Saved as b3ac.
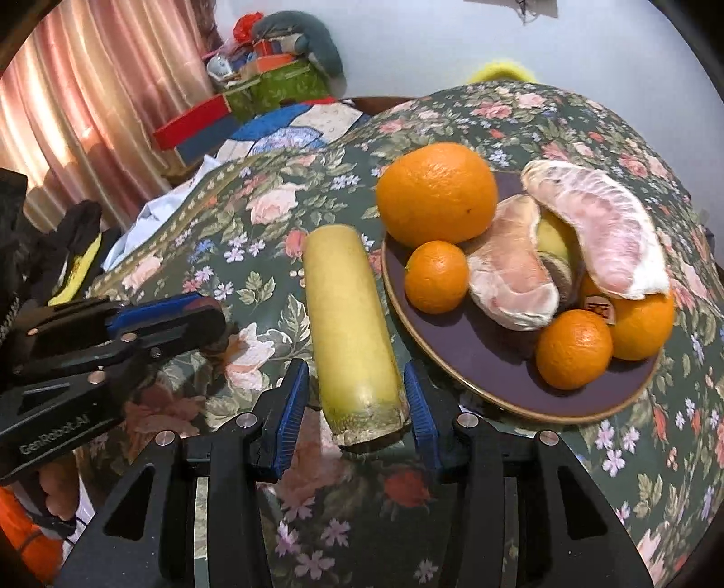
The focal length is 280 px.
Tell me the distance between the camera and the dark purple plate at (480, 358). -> 11.7 cm
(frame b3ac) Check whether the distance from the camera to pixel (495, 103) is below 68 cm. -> yes
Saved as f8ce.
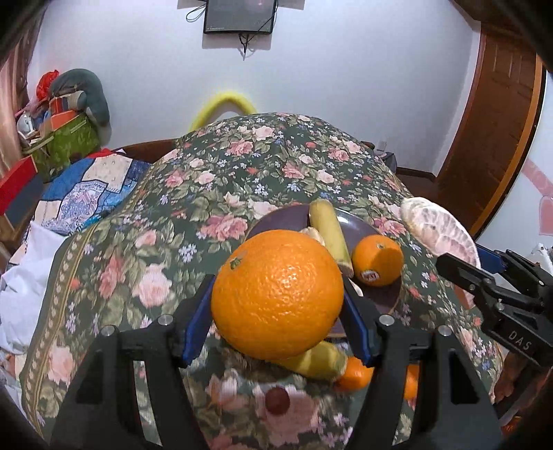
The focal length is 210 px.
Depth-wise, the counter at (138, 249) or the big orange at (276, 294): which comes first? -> the big orange
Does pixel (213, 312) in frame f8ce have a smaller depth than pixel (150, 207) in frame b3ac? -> yes
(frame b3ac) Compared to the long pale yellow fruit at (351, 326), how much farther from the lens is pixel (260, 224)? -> 8.2 cm
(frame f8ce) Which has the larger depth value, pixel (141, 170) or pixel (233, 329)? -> pixel (141, 170)
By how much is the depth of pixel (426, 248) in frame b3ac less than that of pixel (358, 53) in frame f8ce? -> 89.5 cm
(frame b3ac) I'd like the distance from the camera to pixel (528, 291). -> 9.4 cm
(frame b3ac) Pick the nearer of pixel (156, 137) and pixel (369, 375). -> pixel (369, 375)
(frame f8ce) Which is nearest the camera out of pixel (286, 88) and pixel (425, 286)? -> pixel (425, 286)
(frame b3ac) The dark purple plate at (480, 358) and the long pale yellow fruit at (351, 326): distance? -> 6.1 cm
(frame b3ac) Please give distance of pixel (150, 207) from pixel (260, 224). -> 60.6 cm
